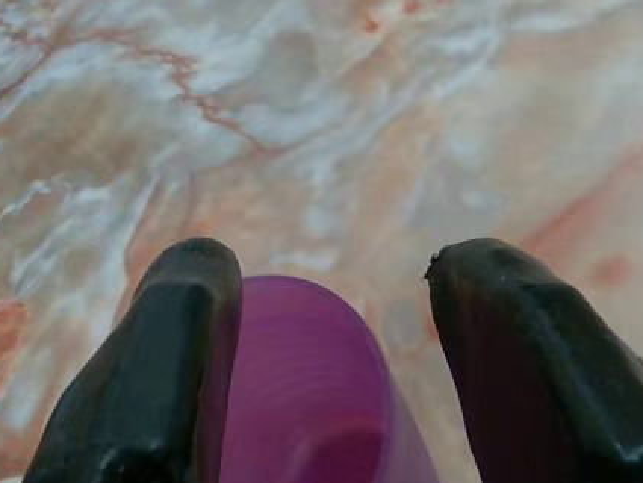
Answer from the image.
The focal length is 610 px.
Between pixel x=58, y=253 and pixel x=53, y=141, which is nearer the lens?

pixel x=58, y=253

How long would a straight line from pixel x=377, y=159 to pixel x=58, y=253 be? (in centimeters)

19.4

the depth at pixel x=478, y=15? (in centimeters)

29.8

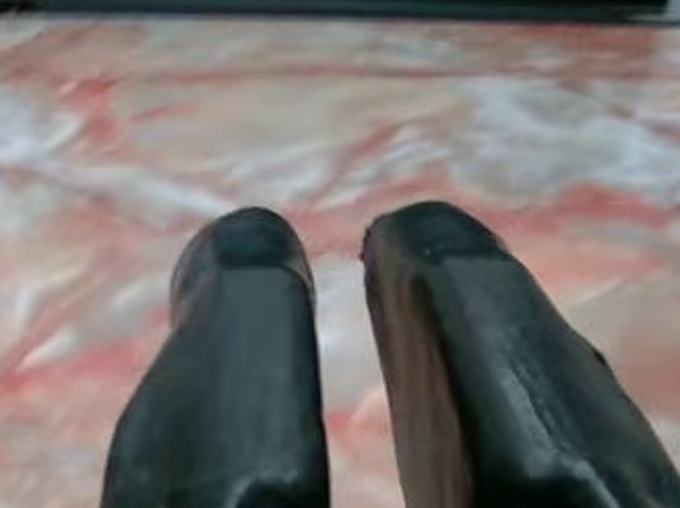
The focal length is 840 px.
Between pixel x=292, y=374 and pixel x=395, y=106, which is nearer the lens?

pixel x=292, y=374

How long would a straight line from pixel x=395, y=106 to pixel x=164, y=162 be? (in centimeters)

18.9

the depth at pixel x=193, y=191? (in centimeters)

46.3

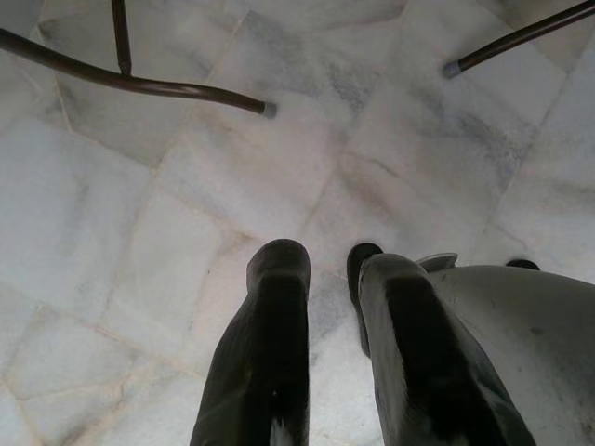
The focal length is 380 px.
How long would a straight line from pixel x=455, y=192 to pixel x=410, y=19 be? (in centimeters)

31.1

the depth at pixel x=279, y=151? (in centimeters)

65.0

